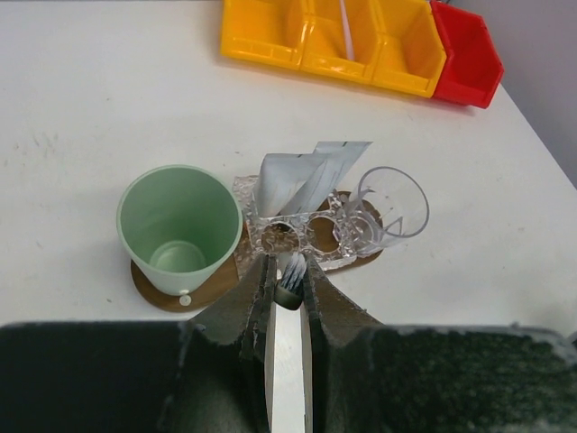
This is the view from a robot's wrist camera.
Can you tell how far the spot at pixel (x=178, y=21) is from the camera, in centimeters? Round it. 54 cm
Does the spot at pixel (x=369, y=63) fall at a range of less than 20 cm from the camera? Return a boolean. false
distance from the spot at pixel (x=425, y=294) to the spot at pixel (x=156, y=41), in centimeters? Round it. 52 cm
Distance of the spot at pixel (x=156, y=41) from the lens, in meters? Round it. 0.51 m
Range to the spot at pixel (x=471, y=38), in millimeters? 674 mm
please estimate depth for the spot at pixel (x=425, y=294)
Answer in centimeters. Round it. 47 cm
